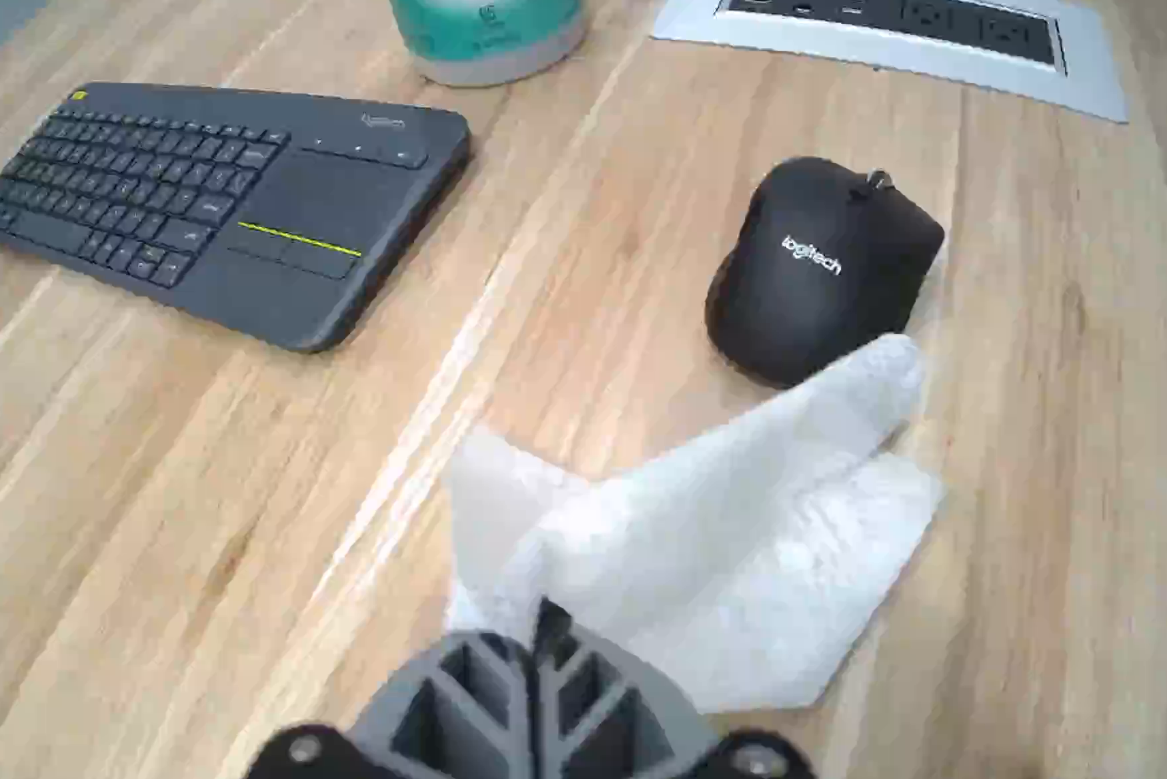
Prompt: width of the mouse seen at (824, 270)? Answer in a sentence.
Response: It measures about 62 mm.

Prompt: For my depth test, please say which of the mouse seen at (824, 270) and the keyboard seen at (261, 215) is the farther object. Answer in a sentence.
Response: It's the keyboard.

Prompt: In the actual world, the mouse seen at (824, 270) is how far from the power outlet plate seen at (841, 8)? Tell me briefly.
Response: Close to 236 mm.

